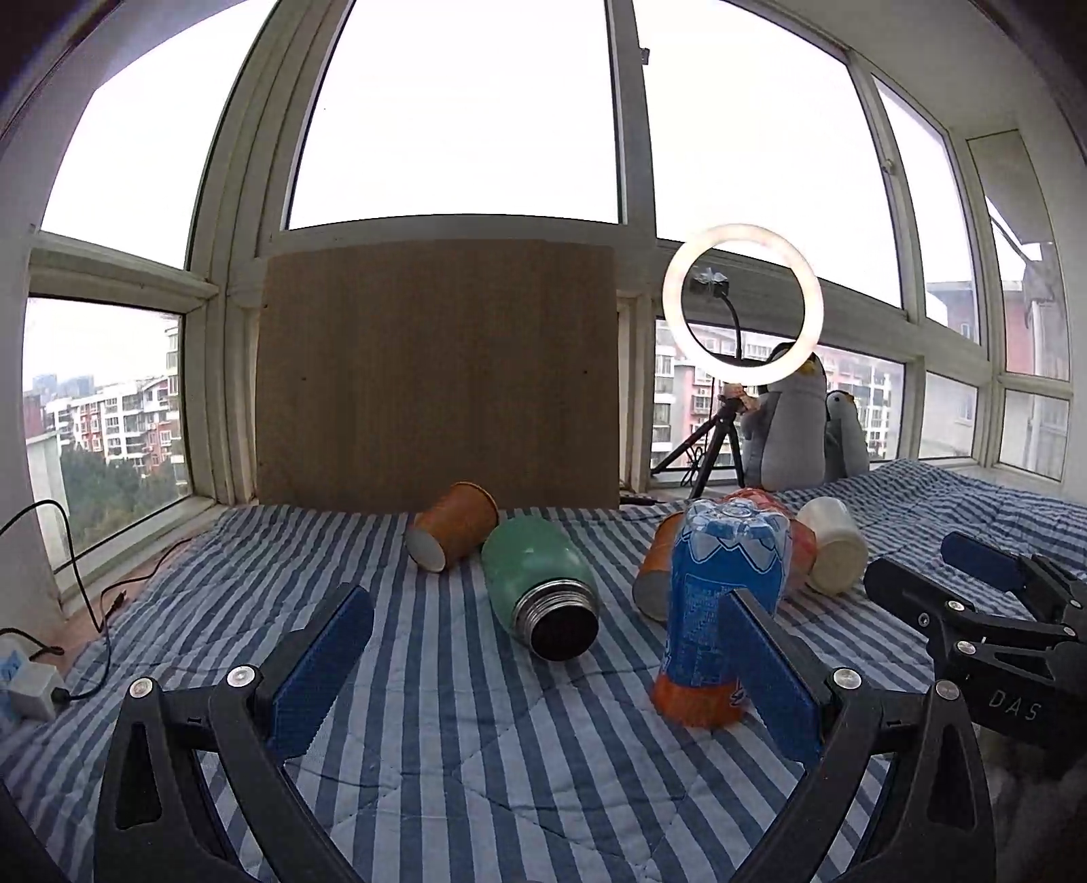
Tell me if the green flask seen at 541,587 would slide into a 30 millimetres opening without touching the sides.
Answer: No
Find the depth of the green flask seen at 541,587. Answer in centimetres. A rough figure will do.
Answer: 26 centimetres
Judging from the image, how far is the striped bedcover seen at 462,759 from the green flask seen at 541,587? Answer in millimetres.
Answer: 120 millimetres
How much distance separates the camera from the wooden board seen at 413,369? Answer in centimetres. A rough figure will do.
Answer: 56 centimetres
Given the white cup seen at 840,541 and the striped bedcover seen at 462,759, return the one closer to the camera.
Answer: The striped bedcover
